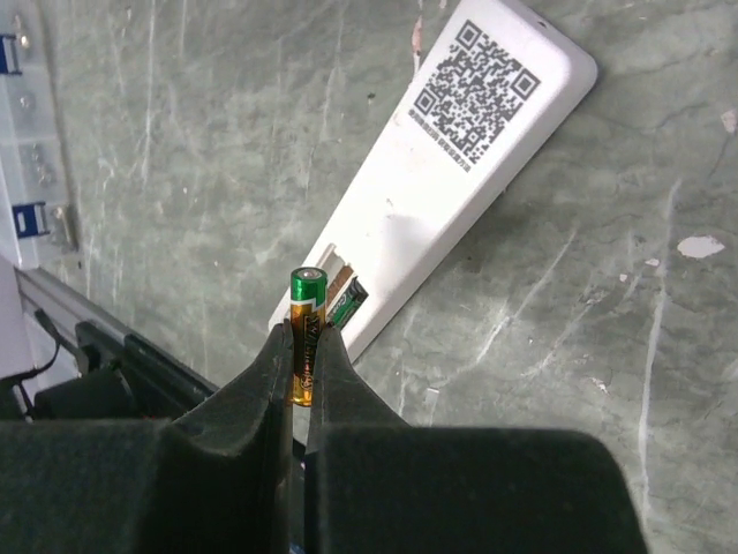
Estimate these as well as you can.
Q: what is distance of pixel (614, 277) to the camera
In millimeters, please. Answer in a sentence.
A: I'd estimate 139 mm.
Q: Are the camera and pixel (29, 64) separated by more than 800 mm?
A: nope
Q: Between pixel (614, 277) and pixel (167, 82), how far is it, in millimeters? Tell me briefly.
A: Around 231 mm.
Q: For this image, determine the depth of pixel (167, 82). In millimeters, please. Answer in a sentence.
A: The depth is 255 mm.
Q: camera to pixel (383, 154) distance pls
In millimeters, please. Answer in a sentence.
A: I'd estimate 151 mm.
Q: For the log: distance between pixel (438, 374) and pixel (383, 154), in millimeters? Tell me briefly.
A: 83 mm or so.
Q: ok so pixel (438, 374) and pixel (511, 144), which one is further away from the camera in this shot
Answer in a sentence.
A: Pixel (438, 374) is the more distant one.
